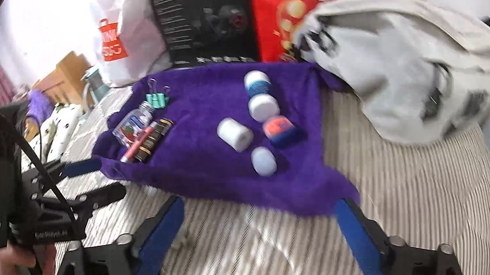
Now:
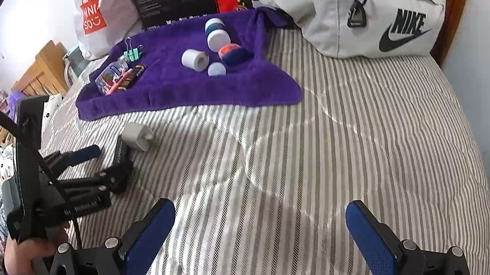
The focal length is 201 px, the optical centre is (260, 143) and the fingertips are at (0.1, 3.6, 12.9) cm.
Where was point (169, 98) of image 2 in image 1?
[205, 191]
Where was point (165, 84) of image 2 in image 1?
[202, 177]
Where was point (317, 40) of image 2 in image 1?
[381, 124]
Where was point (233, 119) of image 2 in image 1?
[281, 231]
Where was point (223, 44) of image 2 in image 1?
[269, 115]
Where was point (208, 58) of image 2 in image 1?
[252, 134]
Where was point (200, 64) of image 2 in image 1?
[241, 143]
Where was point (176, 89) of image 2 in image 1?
[215, 186]
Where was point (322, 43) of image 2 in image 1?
[386, 129]
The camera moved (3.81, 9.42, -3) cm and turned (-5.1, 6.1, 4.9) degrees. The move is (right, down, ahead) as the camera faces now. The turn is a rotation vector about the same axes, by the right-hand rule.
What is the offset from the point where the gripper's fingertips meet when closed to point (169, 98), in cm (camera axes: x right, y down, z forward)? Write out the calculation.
Same point in image 1: (205, 191)
Lens distortion: too large to triangulate
Estimated depth ≈ 22.7 cm
Right of the camera ≈ -11.4 cm
Down from the camera ≈ -5.6 cm
Offset = (right, down, depth) - fingertips = (-11.4, -5.6, 22.7) - (0.1, 3.6, 12.9) = (-11.5, -9.2, 9.8) cm
Between the fingers? no
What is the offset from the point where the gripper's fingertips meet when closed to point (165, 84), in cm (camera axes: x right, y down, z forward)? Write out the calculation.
Same point in image 1: (202, 177)
Lens distortion: too large to triangulate
Estimated depth ≈ 21.6 cm
Right of the camera ≈ -11.4 cm
Down from the camera ≈ -7.1 cm
Offset = (right, down, depth) - fingertips = (-11.4, -7.1, 21.6) - (0.1, 3.6, 12.9) = (-11.5, -10.7, 8.7) cm
Between the fingers? no
